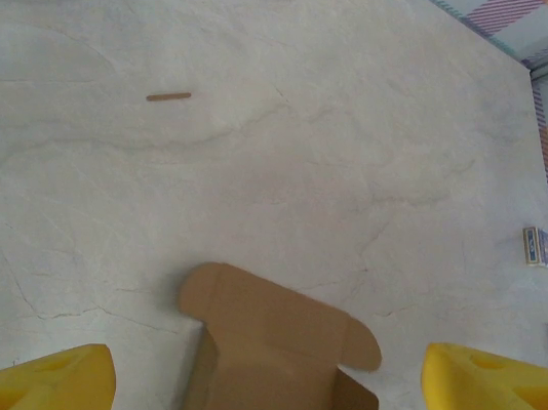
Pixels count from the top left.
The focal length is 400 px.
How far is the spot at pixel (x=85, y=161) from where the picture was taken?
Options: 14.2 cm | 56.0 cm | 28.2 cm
28.2 cm

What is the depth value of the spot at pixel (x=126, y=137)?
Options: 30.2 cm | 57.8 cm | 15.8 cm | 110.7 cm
30.2 cm

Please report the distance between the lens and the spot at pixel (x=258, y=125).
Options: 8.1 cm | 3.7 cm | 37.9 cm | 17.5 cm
37.9 cm

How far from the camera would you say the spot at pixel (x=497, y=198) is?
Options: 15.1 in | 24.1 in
24.1 in

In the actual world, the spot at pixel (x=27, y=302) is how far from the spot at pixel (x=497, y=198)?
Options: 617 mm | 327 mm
617 mm

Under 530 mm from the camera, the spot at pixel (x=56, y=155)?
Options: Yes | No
Yes

